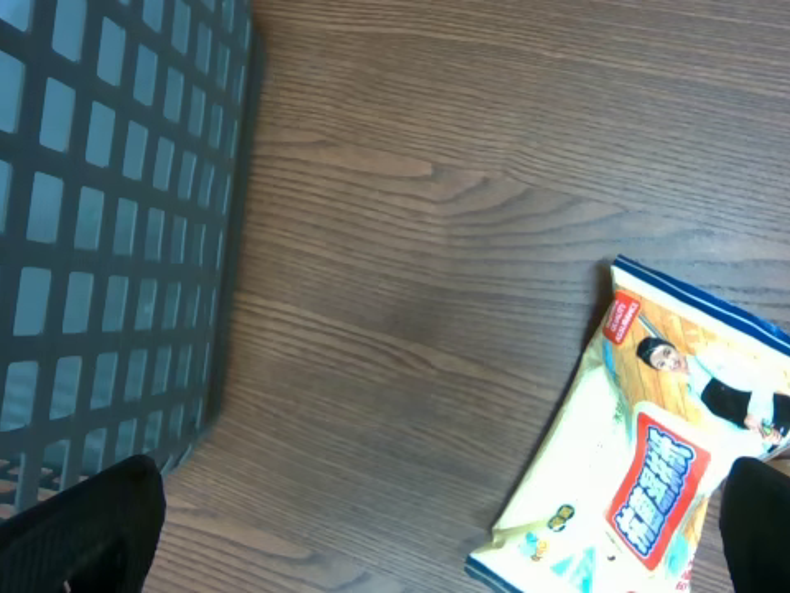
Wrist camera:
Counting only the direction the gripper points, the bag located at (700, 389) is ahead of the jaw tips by 0.161 meters.
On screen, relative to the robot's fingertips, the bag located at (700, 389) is higher.
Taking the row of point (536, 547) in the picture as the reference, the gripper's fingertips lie above it.
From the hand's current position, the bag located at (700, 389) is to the right.
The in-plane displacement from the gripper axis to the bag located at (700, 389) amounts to 0.141 meters right and 0.095 meters down.
